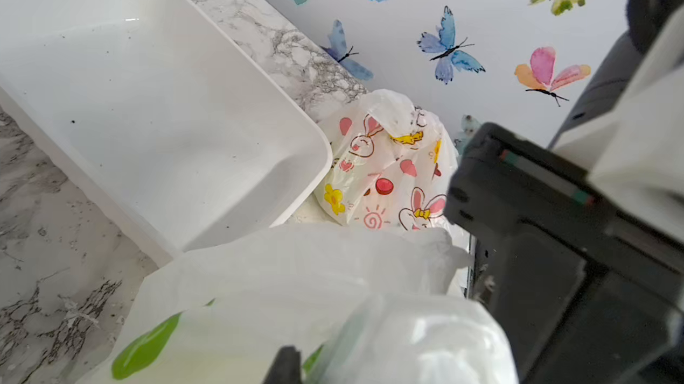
Suppose the white tray at (91, 78) moved straight down the image without any sideways drift. Would it end up in the right half of the frame?
no
Does a rightward nudge carry the white tray at (91, 78) away from the centre or toward the centre of the image?
toward the centre
